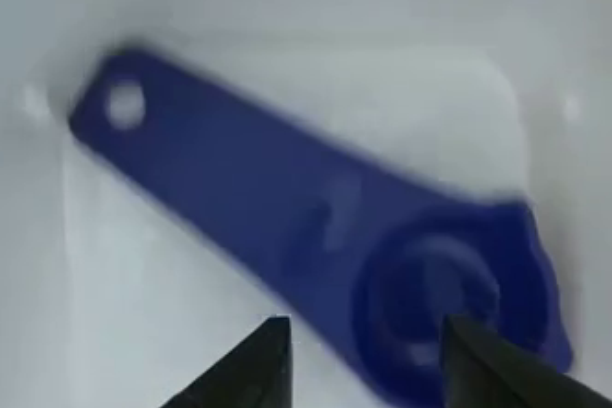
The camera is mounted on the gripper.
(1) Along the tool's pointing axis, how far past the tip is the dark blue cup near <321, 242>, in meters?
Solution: In the pointing direction, the distance still to close between the jaws and the dark blue cup near <321, 242> is 0.033 meters.
